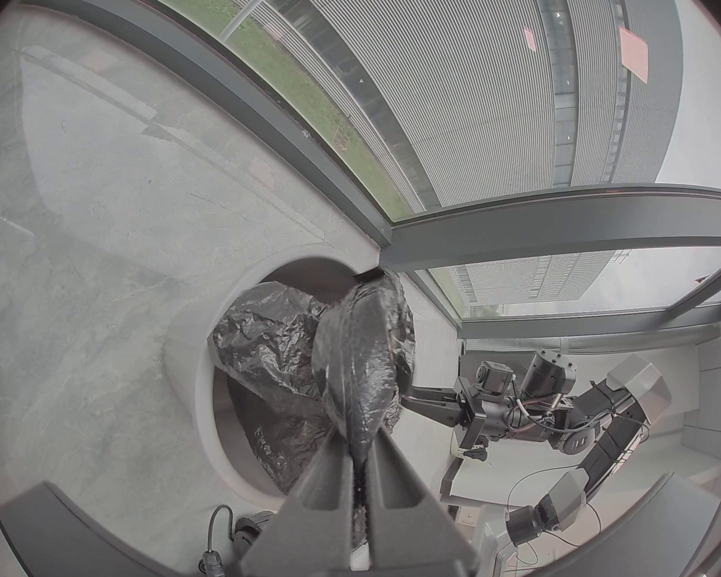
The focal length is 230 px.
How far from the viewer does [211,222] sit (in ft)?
1.051

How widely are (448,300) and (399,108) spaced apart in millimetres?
1215

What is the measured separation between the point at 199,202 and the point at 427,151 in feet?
1.754

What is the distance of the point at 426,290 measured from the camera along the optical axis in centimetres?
111.8

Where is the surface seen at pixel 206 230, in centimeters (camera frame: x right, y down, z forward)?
(-24.3, -9.6, 31.3)

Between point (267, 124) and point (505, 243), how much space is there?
0.638 meters

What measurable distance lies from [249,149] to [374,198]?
38.9cm

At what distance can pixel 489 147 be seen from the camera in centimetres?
47.7

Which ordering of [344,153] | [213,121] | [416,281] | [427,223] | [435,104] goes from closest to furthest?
[213,121] < [435,104] < [344,153] < [427,223] < [416,281]

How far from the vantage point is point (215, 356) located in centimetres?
9.8

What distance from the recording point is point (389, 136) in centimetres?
50.6

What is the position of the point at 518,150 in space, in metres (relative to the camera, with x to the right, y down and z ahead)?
(0.405, -0.360, 0.463)

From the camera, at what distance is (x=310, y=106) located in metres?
0.420

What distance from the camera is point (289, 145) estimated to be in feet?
1.389

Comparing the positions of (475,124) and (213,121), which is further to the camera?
(475,124)

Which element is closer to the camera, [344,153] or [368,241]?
[344,153]

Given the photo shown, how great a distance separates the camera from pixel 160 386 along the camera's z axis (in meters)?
0.226

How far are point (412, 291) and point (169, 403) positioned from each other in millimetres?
947

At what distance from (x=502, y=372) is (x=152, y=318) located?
0.454m

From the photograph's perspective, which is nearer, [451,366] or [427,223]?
[427,223]

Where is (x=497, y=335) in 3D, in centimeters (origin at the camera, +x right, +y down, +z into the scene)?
(121.0, 40.3, 179.3)

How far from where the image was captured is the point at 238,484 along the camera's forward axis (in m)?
0.094

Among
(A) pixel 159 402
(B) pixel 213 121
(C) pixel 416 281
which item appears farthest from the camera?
(C) pixel 416 281
